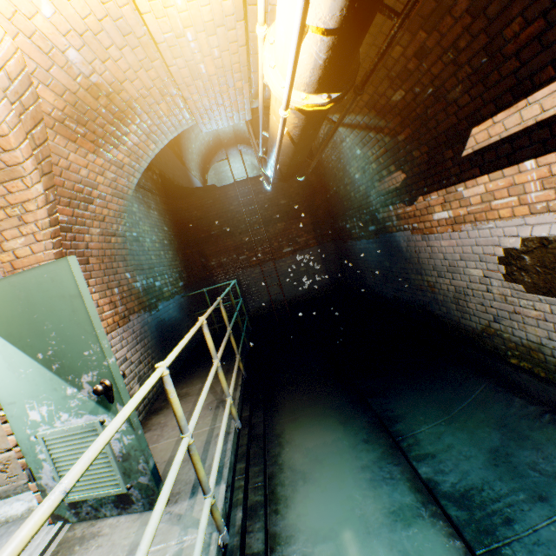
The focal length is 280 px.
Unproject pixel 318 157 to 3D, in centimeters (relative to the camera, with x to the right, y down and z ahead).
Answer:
(44, -132, 304)

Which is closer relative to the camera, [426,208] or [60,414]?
[60,414]

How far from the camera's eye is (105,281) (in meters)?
3.80

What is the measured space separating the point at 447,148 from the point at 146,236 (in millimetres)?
5465

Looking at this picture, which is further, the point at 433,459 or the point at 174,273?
the point at 174,273

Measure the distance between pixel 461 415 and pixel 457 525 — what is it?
1.24 metres

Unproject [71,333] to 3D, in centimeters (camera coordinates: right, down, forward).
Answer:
(-155, 41, 209)

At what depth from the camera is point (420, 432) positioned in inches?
131

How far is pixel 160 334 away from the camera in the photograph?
514cm

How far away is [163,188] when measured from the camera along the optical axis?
8234 millimetres

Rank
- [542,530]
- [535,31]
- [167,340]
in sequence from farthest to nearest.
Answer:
1. [167,340]
2. [542,530]
3. [535,31]

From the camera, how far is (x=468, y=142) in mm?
2695

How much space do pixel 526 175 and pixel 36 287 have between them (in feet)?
13.1

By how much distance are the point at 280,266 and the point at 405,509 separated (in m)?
7.03

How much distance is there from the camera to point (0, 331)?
2162mm

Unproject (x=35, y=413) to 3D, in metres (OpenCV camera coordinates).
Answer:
(-1.96, 1.09, 2.25)

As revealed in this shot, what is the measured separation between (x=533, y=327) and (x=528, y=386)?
0.66m

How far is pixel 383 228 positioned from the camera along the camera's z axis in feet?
17.3

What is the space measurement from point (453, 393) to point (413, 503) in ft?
4.82

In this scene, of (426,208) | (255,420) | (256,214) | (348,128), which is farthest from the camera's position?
(256,214)

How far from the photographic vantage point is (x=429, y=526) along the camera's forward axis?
2457 millimetres

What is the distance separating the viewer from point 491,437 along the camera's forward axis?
2.85m

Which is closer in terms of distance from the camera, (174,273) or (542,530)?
(542,530)
